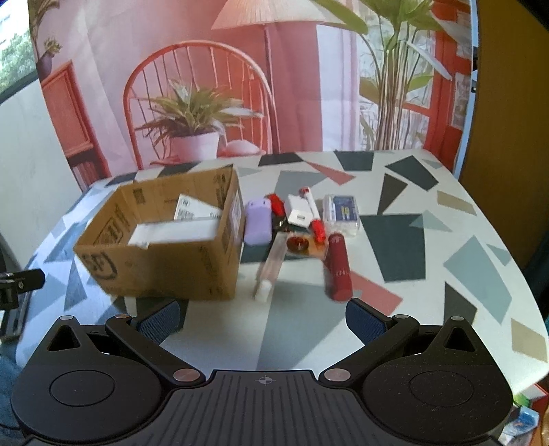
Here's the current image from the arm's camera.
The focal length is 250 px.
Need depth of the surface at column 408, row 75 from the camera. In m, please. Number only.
0.442
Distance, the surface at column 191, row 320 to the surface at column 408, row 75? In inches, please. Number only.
26.4
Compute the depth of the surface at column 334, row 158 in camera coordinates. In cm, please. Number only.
58.7
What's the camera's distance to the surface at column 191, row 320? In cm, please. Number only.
30.3
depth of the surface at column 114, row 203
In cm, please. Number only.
36.9
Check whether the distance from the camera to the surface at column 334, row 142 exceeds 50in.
nope
